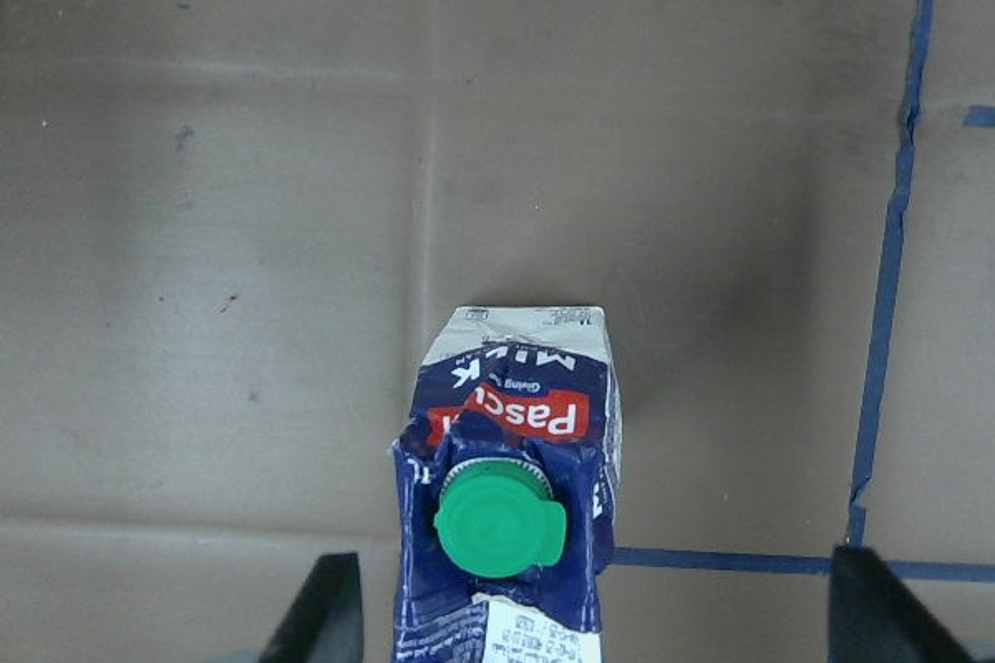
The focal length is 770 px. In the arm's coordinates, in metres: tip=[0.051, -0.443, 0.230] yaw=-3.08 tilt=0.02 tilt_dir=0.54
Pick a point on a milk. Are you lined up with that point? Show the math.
Milk: pixel (506, 539)
Spot straight below the gripper: (582, 485)
Gap right in the image: about -0.021 m
Gap up in the image: about -0.016 m
Image right, in the arm's axes = (cos(yaw), sin(yaw)) = (cos(-3.08), sin(-3.08)) = (-0.998, -0.062)
Image up, in the arm's axes = (-sin(yaw), cos(yaw)) = (0.062, -0.998)
Move = gap right * image right + gap up * image up = -0.021 * (-0.998, -0.062) + (-0.016) * (0.062, -0.998) = (0.020, 0.017) m
New position = tip + move = (0.051, -0.443) + (0.020, 0.017) = (0.071, -0.426) m
Distance to move = sqrt(0.020^2 + 0.017^2) = 0.026 m
Lined up (within 0.02 m)? 0.026 >= 0.02, so no
